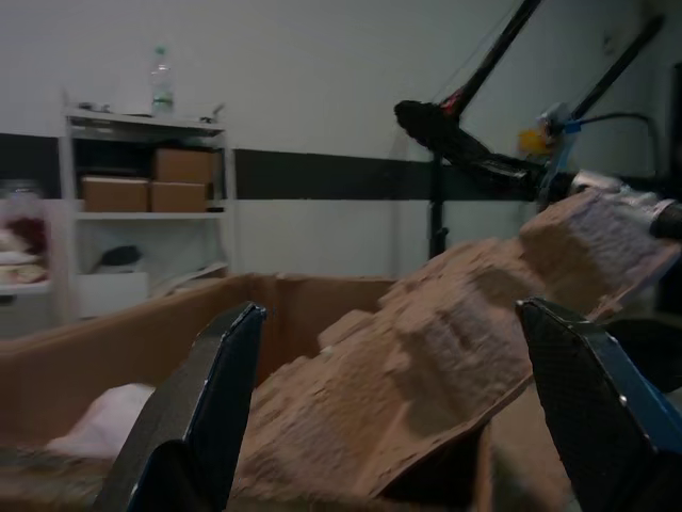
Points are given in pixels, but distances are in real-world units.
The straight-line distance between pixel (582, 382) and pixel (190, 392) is 7.1 cm.
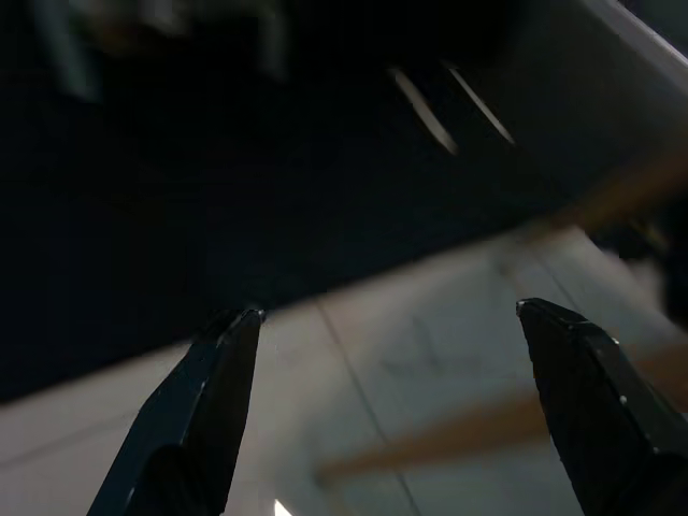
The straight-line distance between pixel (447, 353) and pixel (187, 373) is 83.5 cm.
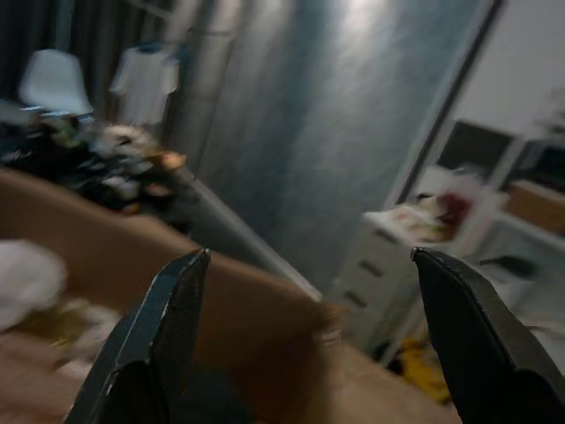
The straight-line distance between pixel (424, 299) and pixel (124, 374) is 7.9 cm.
